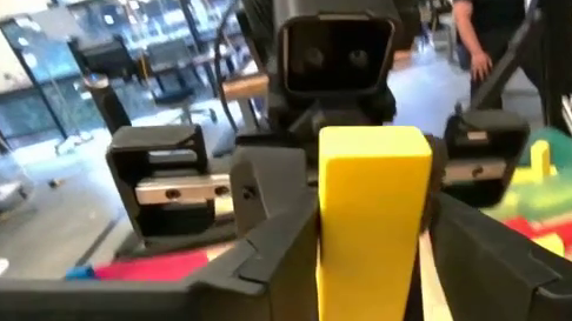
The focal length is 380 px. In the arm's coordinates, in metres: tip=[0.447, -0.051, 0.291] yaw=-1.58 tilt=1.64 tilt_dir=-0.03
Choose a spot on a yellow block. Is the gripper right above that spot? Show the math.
Yellow block: at (374, 161)
Where the gripper would land: (403, 311)
Gap right in the image ≈ 0.003 m
Gap up in the image ≈ -0.015 m, after correcting for the viewing angle (in raw pixels, the point is above the landing spot)
Image right, in the arm's axes = (cos(yaw), sin(yaw)) = (cos(-1.58), sin(-1.58)) = (-0.009, -1.000)
Image up, in the arm's axes = (-sin(yaw), cos(yaw)) = (1.000, -0.009)
Move = gap right × image right + gap up × image up = 0.003 × (-0.009, -1.000) + (-0.015) × (1.000, -0.009) = (-0.015, -0.003) m
New position = tip + move = (0.447, -0.051) + (-0.015, -0.003) = (0.432, -0.054) m
Length of the move = √((-0.015)² + (-0.003)²) = 0.015 m
Lined up (within 0.02 m)? 0.015 < 0.02, so yes
